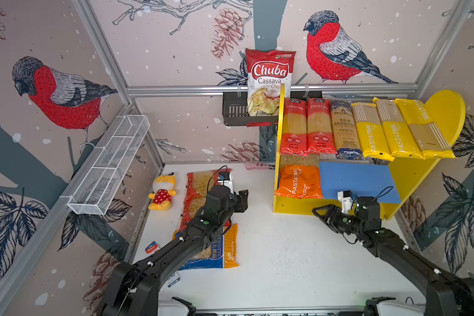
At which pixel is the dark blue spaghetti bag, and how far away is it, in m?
(346, 139), 0.696 m
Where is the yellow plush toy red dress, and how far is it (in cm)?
(163, 186), 106.5 cm
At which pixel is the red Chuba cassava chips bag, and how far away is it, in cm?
(270, 73), 83.9 cm
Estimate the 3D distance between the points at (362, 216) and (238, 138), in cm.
72.2
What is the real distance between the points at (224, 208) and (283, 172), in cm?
37.0
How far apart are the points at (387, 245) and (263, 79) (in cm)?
68.0
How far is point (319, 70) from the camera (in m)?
0.92
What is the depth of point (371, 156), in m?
0.67
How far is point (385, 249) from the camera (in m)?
0.59
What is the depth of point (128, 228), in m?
1.00
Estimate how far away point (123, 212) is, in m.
0.95
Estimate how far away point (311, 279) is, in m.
0.84
